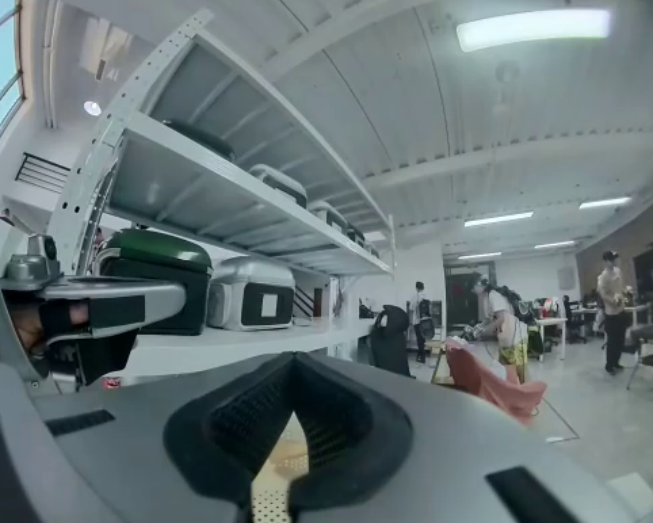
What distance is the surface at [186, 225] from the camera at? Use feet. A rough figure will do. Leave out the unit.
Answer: 3
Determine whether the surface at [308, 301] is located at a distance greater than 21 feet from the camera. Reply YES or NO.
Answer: NO
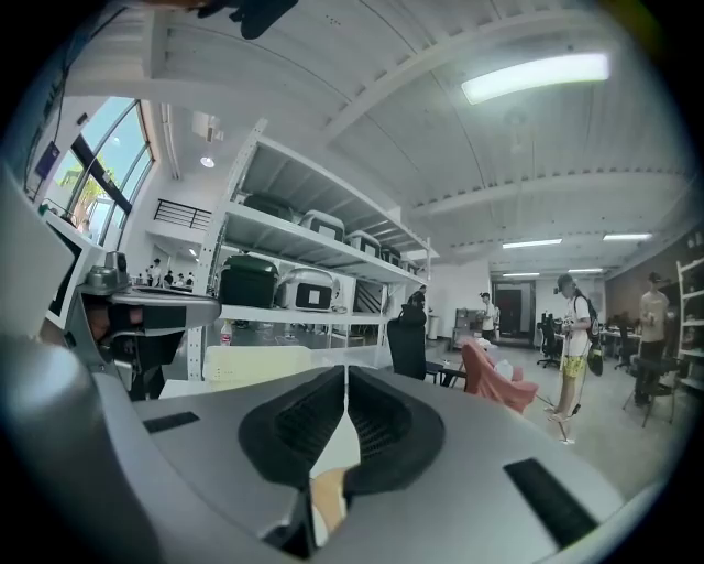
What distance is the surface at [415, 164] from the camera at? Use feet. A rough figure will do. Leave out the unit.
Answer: 6
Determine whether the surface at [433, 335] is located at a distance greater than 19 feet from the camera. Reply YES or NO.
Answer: NO
